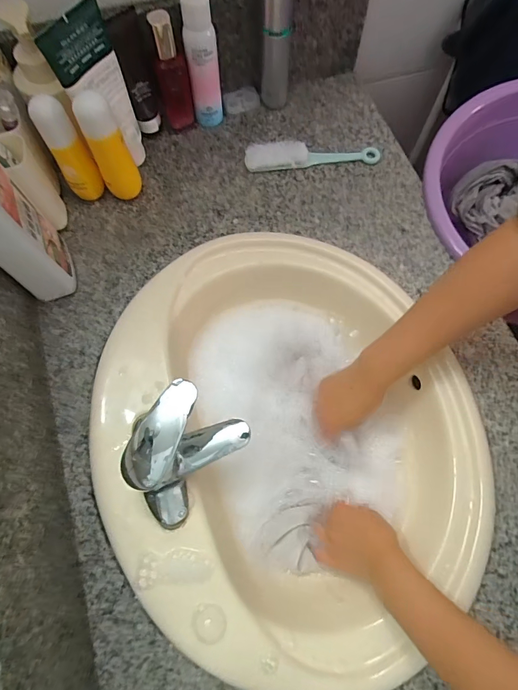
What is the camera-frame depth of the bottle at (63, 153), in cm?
50.3
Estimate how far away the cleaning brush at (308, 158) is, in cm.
59.0
